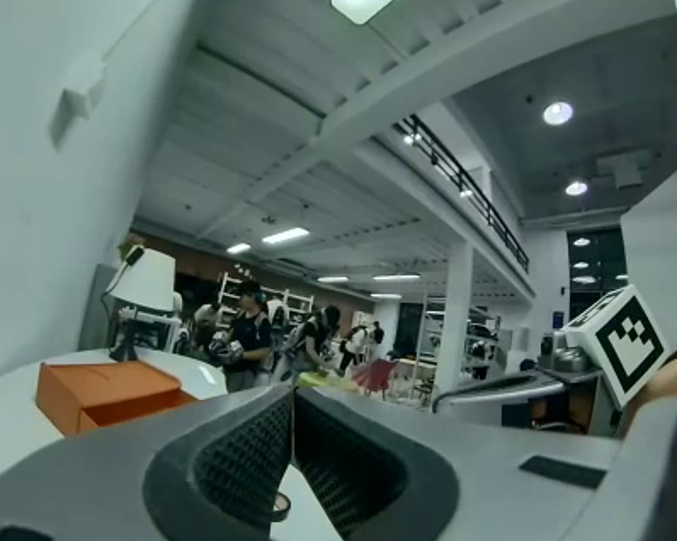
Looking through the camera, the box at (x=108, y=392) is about 29.5cm away.
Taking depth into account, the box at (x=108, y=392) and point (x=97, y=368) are 10.1cm apart.
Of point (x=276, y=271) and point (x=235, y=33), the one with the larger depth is point (x=276, y=271).
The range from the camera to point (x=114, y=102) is 47.1cm.
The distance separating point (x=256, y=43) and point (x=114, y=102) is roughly 126.8cm.
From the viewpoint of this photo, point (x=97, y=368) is 34.7cm away.
